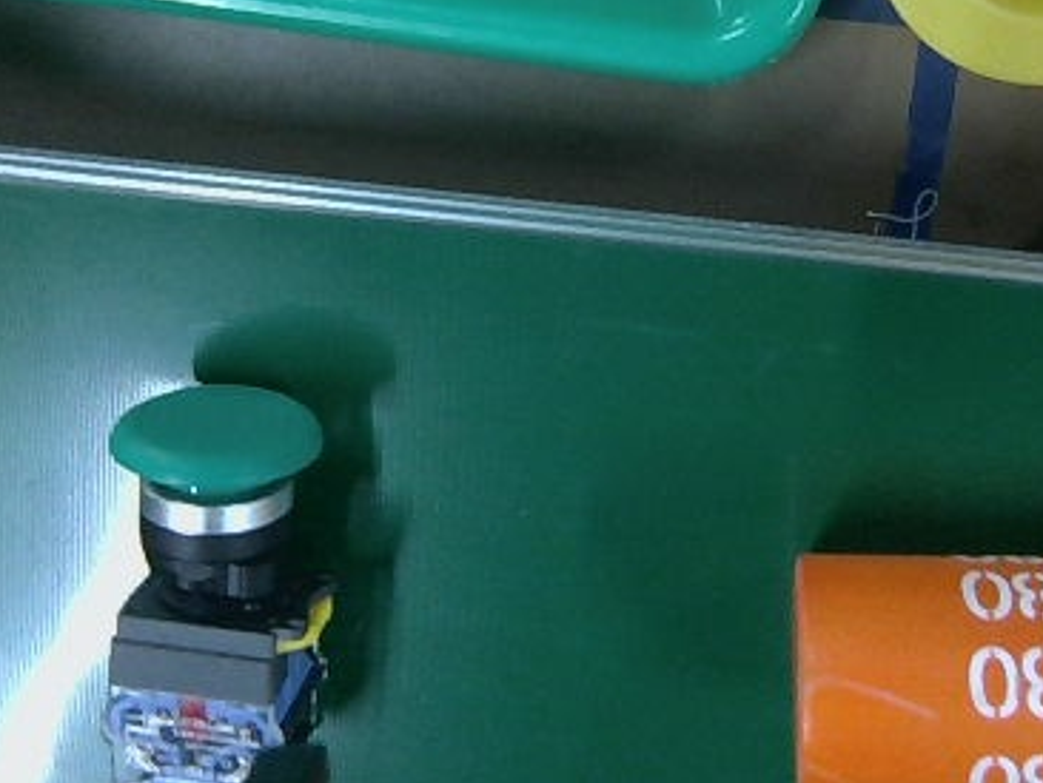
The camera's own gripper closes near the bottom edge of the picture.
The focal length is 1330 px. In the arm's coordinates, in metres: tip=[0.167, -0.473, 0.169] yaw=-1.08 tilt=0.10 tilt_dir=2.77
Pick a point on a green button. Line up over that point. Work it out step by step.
Green button: pixel (212, 445)
Where the gripper would land: (726, 490)
Error right in the picture ≈ -0.094 m
Error up in the picture ≈ 0.016 m
Picture right, in the arm's axes = (cos(yaw), sin(yaw)) = (cos(-1.08), sin(-1.08)) = (0.471, -0.882)
Picture up, in the arm's axes = (-sin(yaw), cos(yaw)) = (0.882, 0.471)
Move = error right * picture right + error up * picture up = -0.094 * (0.471, -0.882) + 0.016 * (0.882, 0.471) = (-0.030, 0.090) m
Goal = tip + move = (0.167, -0.473) + (-0.030, 0.090) = (0.137, -0.383) m
Distance to move = sqrt((-0.030)^2 + 0.090^2) = 0.095 m
Lined up already (within 0.02 m)? 0.095 >= 0.02, so no
